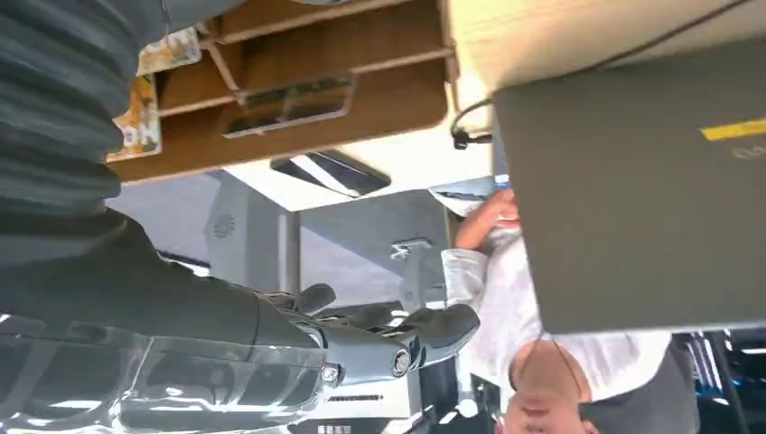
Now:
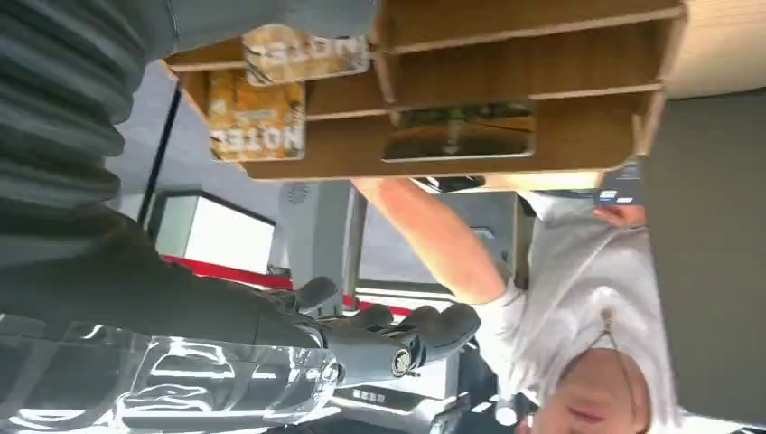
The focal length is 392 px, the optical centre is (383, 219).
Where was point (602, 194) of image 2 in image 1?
[497, 179]
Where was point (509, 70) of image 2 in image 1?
[332, 50]
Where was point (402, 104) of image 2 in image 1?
[246, 89]
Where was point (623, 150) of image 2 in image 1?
[439, 108]
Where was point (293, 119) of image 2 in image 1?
[146, 116]
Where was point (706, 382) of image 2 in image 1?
[558, 307]
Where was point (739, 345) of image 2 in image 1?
[580, 273]
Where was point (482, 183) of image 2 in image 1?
[388, 183]
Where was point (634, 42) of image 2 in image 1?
[427, 18]
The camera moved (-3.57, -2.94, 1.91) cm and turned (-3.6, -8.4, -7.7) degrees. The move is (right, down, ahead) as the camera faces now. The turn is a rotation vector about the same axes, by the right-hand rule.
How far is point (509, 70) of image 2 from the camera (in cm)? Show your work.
In image 1: (332, 50)
Lens distortion: small
Without the rotation = (332, 50) rotated by (3.6, 8.4, 7.7) degrees = (414, 19)
Shift in x = 414 - 509 = -95 px
Pixels from centre = 414 - 383 = 31 px
Depth = (focal length × move right - pixels from centre × move ahead) / shift = (392 × (-3.57) - 31 × 1.91) / (-95) = (-1399.44 - 59.21) / (-95) = -1458.65 / (-95) = 15.4 cm
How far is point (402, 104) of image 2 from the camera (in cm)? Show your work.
In image 1: (246, 89)
Lens distortion: small
Without the rotation = (246, 89) rotated by (3.6, 8.4, 7.7) degrees = (325, 53)
Shift in x = 325 - 402 = -77 px
Pixels from centre = 325 - 383 = -58 px
Depth = (focal length × move right - pixels from centre × move ahead) / shift = (392 × (-3.57) - (-58) × 1.91) / (-77) = (-1399.44 - (-110.78)) / (-77) = -1288.66 / (-77) = 16.7 cm
